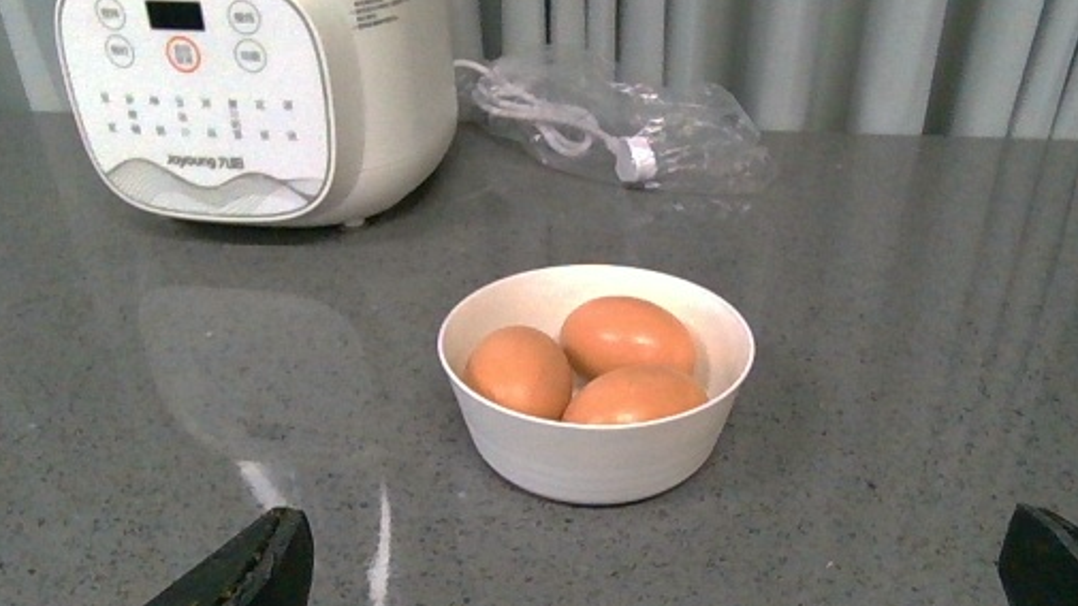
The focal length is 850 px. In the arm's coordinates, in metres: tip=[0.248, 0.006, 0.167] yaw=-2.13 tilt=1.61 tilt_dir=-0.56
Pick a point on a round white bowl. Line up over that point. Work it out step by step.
Round white bowl: pixel (596, 438)
Where the gripper would land: below the picture
Error right in the picture ~ -0.003 m
Error up in the picture ~ 0.152 m
Picture right, in the arm's axes = (cos(yaw), sin(yaw)) = (cos(-2.13), sin(-2.13)) = (-0.531, -0.848)
Picture up, in the arm's axes = (-sin(yaw), cos(yaw)) = (0.848, -0.531)
Move = error right * picture right + error up * picture up = -0.003 * (-0.531, -0.848) + 0.152 * (0.848, -0.531) = (0.130, -0.078) m
New position = tip + move = (0.248, 0.006) + (0.130, -0.078) = (0.378, -0.072) m
Length of the move = sqrt(0.130**2 + (-0.078)**2) = 0.152 m
Already lined up (within 0.02 m)? 0.152 >= 0.02, so no
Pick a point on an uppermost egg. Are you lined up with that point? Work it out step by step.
Uppermost egg: pixel (628, 333)
Where the gripper would land: below the picture
Error right in the picture ~ 0.011 m
Error up in the picture ~ 0.225 m
Picture right, in the arm's axes = (cos(yaw), sin(yaw)) = (cos(-2.13), sin(-2.13)) = (-0.531, -0.848)
Picture up, in the arm's axes = (-sin(yaw), cos(yaw)) = (0.848, -0.531)
Move = error right * picture right + error up * picture up = 0.011 * (-0.531, -0.848) + 0.225 * (0.848, -0.531) = (0.185, -0.129) m
New position = tip + move = (0.248, 0.006) + (0.185, -0.129) = (0.433, -0.123) m
Length of the move = sqrt(0.185**2 + (-0.129)**2) = 0.226 m
Lined up (within 0.02 m)? 0.226 >= 0.02, so no
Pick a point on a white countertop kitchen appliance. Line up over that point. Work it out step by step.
White countertop kitchen appliance: pixel (252, 56)
Where the gripper would land: below the picture
Error right in the picture ~ -0.174 m
Error up in the picture ~ 0.371 m
Picture right, in the arm's axes = (cos(yaw), sin(yaw)) = (cos(-2.13), sin(-2.13)) = (-0.531, -0.848)
Picture up, in the arm's axes = (-sin(yaw), cos(yaw)) = (0.848, -0.531)
Move = error right * picture right + error up * picture up = -0.174 * (-0.531, -0.848) + 0.371 * (0.848, -0.531) = (0.407, -0.049) m
New position = tip + move = (0.248, 0.006) + (0.407, -0.049) = (0.655, -0.043) m
Length of the move = sqrt(0.407**2 + (-0.049)**2) = 0.410 m
Already lined up (within 0.02 m)? 0.410 >= 0.02, so no
